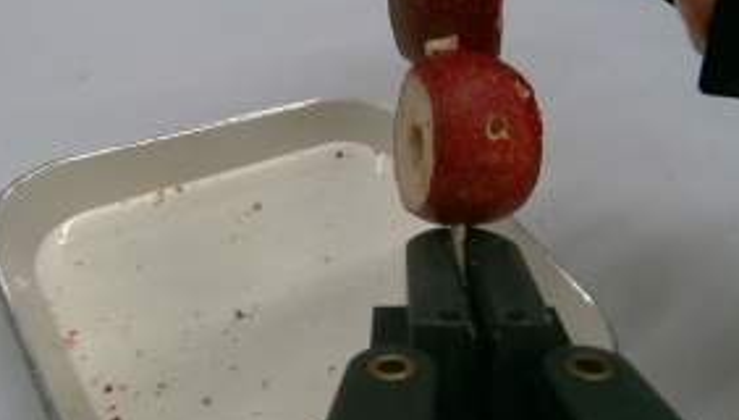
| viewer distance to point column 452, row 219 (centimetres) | 9.7 |
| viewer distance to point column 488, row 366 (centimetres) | 7.6 |
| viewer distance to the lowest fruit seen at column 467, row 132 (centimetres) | 8.8 |
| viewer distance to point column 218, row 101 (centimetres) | 24.6 |
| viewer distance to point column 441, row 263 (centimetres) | 9.2 |
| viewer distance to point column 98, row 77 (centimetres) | 24.1 |
